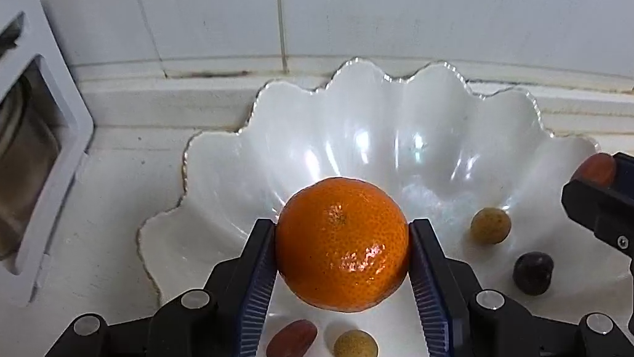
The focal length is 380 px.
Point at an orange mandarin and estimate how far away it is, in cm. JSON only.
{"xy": [341, 245], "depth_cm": 10.1}
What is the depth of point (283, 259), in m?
0.11
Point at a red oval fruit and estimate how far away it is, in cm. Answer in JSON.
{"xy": [291, 342], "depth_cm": 17.6}
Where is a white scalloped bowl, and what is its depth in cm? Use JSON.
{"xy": [396, 120], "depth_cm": 26.8}
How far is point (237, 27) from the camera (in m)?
0.27
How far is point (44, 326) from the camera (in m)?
0.18
